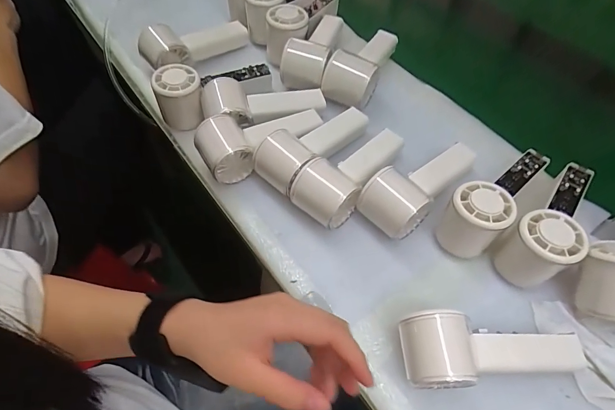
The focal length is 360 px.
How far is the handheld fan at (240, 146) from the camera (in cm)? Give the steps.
Opposite edges: (215, 181), (313, 109)
Actual size ≈ 14.2 cm
Size in the image = √((313 − 215)² + (181 − 109)²) = 122 px
Depth = focal length × actual size ÷ size in the image = 360 × 14.2 ÷ 122 = 41.9 cm
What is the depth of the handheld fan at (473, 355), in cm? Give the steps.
Opposite edges: (401, 348), (583, 349)
Actual size ≈ 15.4 cm
Size in the image = √((583 − 401)² + (349 − 348)²) = 182 px
Depth = focal length × actual size ÷ size in the image = 360 × 15.4 ÷ 182 = 30.5 cm
